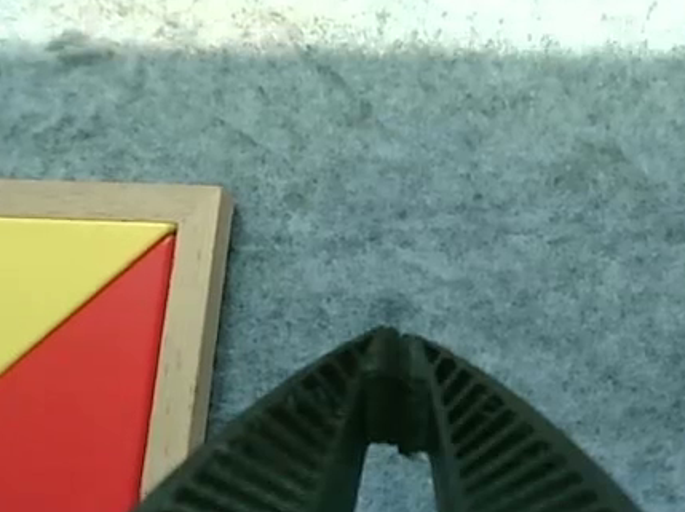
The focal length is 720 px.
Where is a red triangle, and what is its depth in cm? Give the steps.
Location: (42, 448)
Endpoints: (44, 339), (143, 455)
Apparent size = √((143 − 44)² + (455 − 339)²) = 153 px
Actual size ≈ 3.5 cm
Distance from the camera = focal length × actual size / apparent size = 720 × 3.5 / 153 = 16.5 cm
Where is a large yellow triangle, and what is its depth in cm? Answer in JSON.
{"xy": [0, 281], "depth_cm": 16.7}
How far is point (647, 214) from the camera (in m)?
0.175
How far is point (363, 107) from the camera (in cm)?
18.5
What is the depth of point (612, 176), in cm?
17.8
